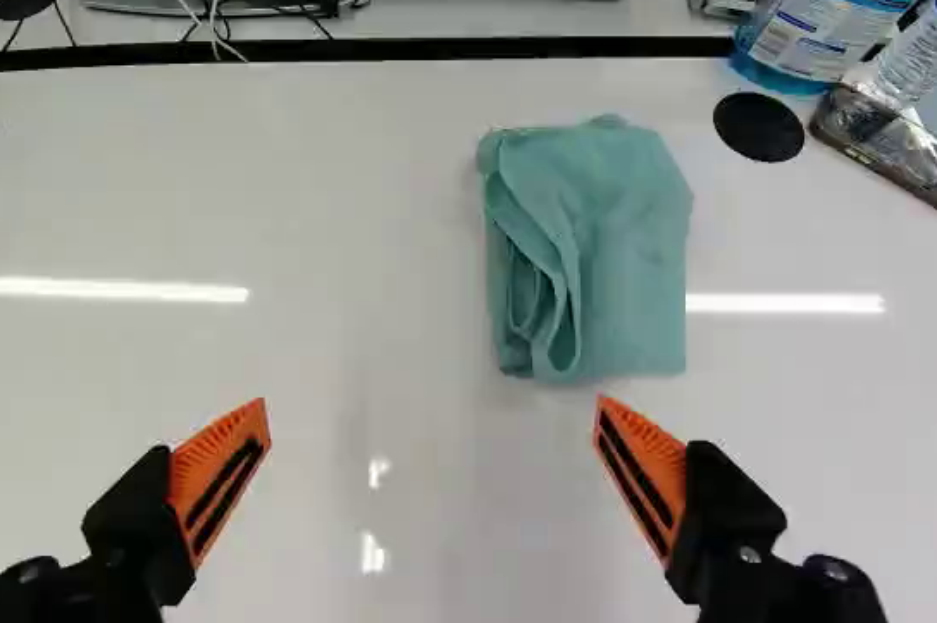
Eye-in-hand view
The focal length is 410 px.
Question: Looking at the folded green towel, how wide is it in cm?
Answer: 16.7 cm

